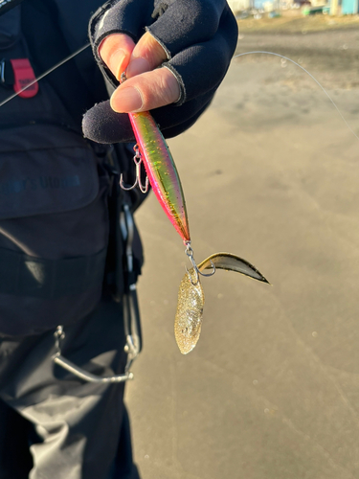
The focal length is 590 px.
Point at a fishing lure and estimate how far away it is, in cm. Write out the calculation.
Location: (179, 218)
Edges: (122, 79), (194, 345)
Size in pixels = √((194 - 122)² + (345 - 79)²) = 276 px
True size ≈ 15.6 cm
Depth = focal length · true size / size in pixels = 590 · 15.6 / 276 = 33.3 cm
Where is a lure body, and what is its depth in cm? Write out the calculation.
Location: (161, 171)
Edges: (139, 113), (188, 240)
Size in pixels = √((188 - 139)² + (240 - 113)²) = 136 px
True size ≈ 7.6 cm
Depth = focal length · true size / size in pixels = 590 · 7.6 / 136 = 33.0 cm
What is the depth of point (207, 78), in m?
0.362
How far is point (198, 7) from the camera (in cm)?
36.8
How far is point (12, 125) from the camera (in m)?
0.435
